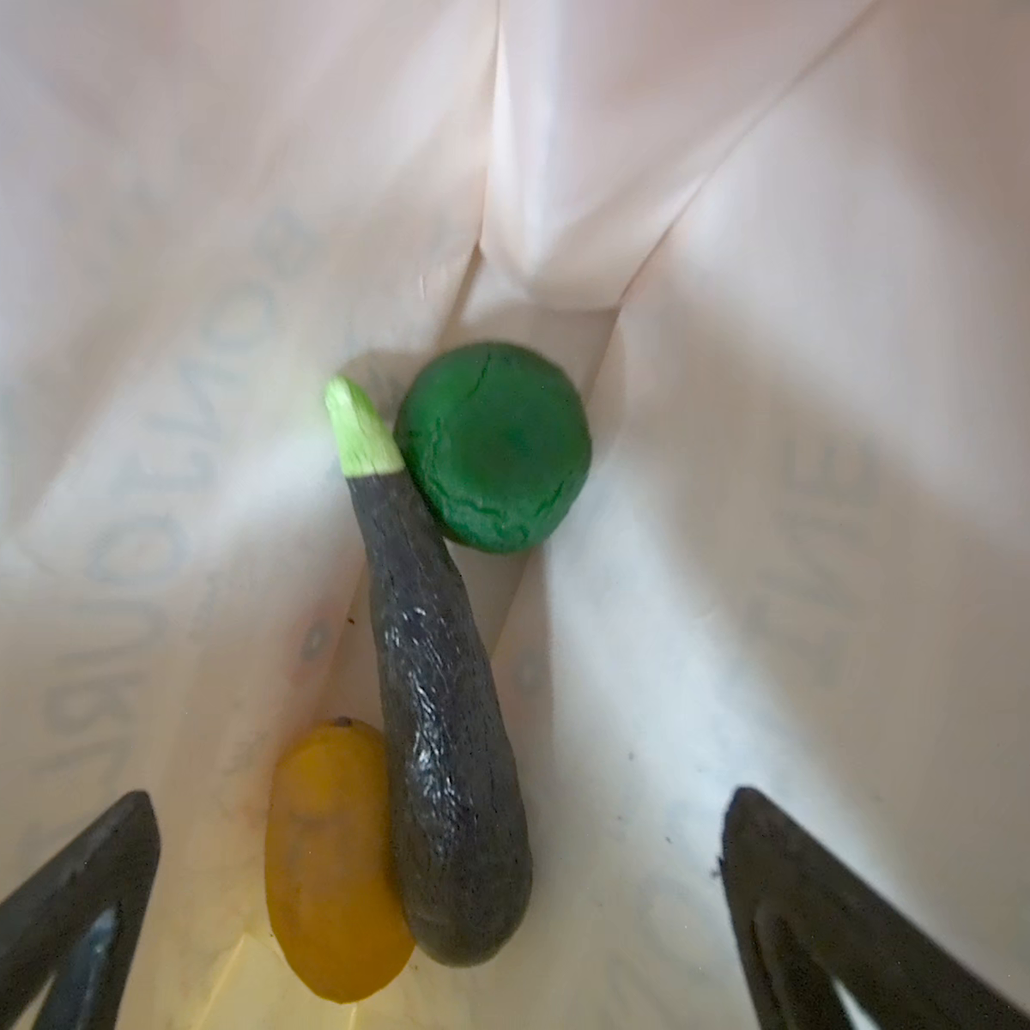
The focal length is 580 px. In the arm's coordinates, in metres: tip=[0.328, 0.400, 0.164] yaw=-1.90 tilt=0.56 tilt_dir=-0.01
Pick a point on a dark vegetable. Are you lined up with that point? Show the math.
Dark vegetable: pixel (436, 713)
Spot straight below the gripper: (476, 693)
Gap right in the picture ≈ -0.011 m
Gap up in the picture ≈ -0.005 m
Picture right, in the arm's axes = (cos(yaw), sin(yaw)) = (cos(-1.90), sin(-1.90)) = (-0.323, -0.946)
Picture up, in the arm's axes = (-sin(yaw), cos(yaw)) = (0.946, -0.323)
Move = gap right * picture right + gap up * picture up = -0.011 * (-0.323, -0.946) + (-0.005) * (0.946, -0.323) = (-0.001, 0.012) m
Goal = tip + move = (0.328, 0.400) + (-0.001, 0.012) = (0.327, 0.412) m
Distance to move = sqrt((-0.001)^2 + 0.012^2) = 0.012 m
Lined up (within 0.02 m)? 0.012 < 0.02, so yes
